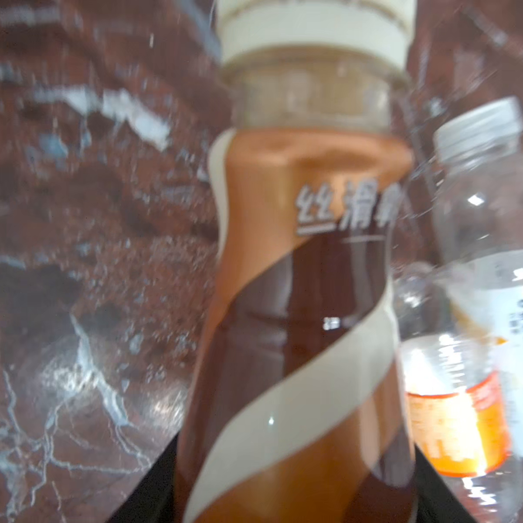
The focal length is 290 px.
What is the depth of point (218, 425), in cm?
5.2
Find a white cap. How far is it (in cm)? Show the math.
Pixel: (494, 120)
Opposite edges: (471, 110), (484, 144)
Size in the image = √((484 - 471)² + (144 - 110)²) = 36 px
Actual size ≈ 1.8 cm
Distance from the camera = focal length · actual size / size in the image = 290 · 1.8 / 36 = 14.5 cm
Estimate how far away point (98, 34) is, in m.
0.134
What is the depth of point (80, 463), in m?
0.135
